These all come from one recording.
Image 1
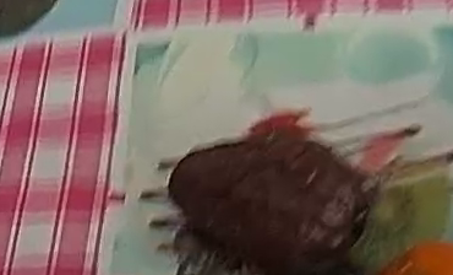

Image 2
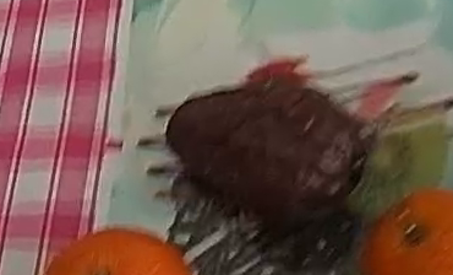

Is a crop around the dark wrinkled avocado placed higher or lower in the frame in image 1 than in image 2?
Lower.
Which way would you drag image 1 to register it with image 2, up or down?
Up.
